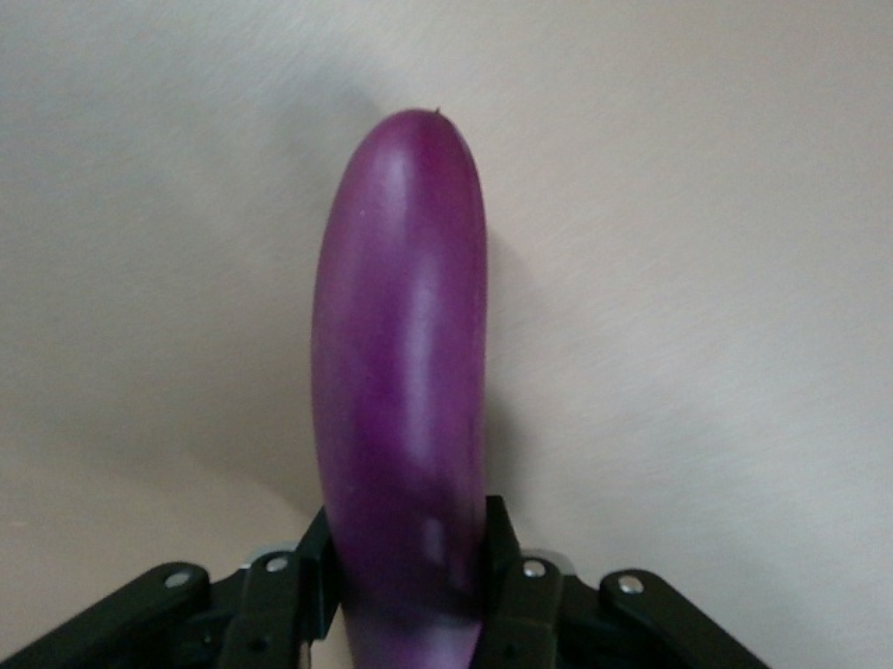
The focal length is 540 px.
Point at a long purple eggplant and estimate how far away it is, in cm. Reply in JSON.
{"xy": [401, 275], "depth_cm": 10.0}
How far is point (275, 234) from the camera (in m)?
0.156
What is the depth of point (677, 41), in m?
0.146
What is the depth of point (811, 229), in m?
0.153
